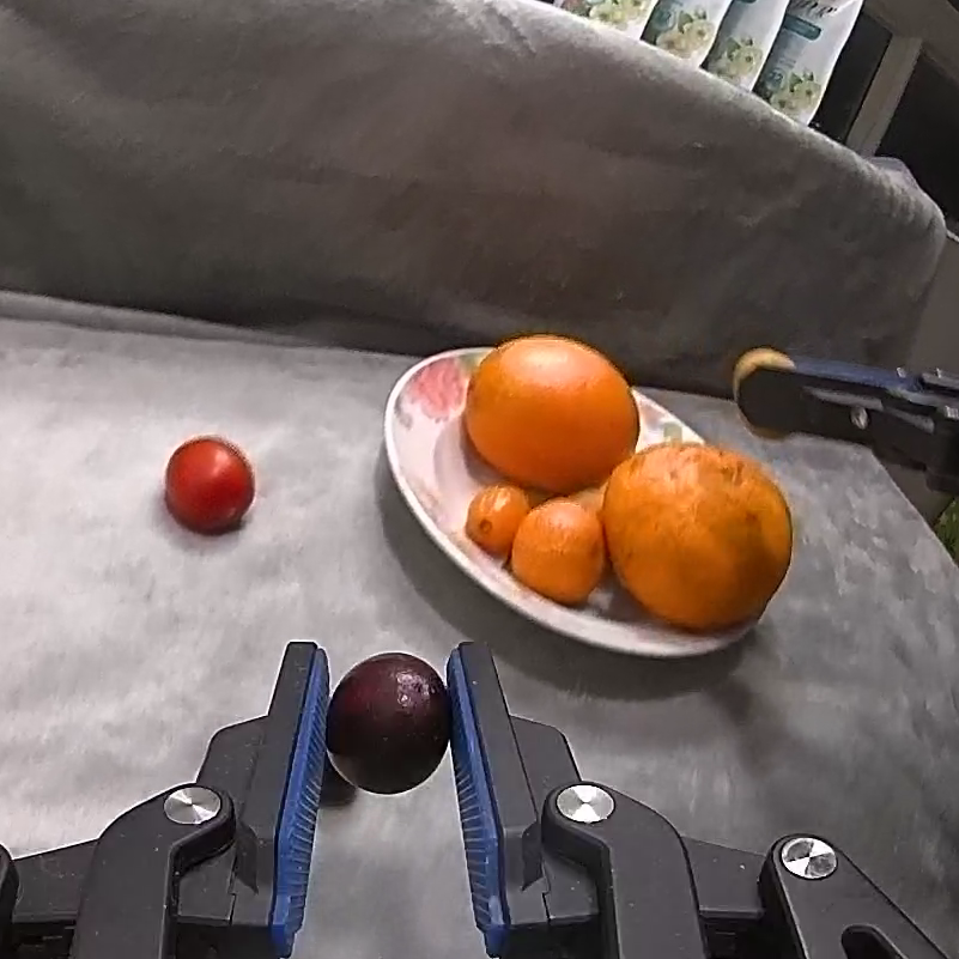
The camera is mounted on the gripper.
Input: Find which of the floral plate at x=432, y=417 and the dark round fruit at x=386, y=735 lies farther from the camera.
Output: The floral plate
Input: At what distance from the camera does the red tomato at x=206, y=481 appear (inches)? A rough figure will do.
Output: About 10 inches
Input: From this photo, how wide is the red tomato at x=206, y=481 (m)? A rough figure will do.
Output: About 0.03 meters
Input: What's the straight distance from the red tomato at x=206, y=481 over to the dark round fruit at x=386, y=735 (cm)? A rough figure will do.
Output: About 16 centimeters
